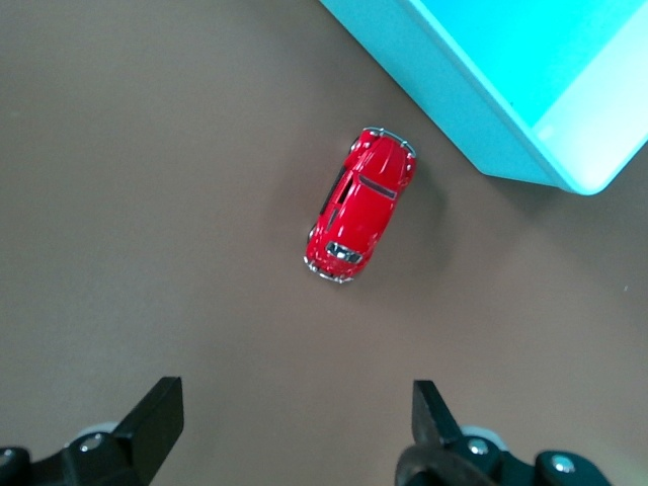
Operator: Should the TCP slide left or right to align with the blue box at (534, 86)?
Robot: right
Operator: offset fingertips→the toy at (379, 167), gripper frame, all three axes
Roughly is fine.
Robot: right by 43 millimetres / up by 97 millimetres / forward by 81 millimetres
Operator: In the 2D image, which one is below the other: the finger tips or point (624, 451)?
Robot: point (624, 451)
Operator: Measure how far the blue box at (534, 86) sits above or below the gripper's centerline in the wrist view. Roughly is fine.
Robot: up by 166 millimetres
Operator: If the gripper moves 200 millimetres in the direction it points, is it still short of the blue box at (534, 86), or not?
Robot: no
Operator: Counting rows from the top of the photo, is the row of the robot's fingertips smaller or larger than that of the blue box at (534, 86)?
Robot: larger
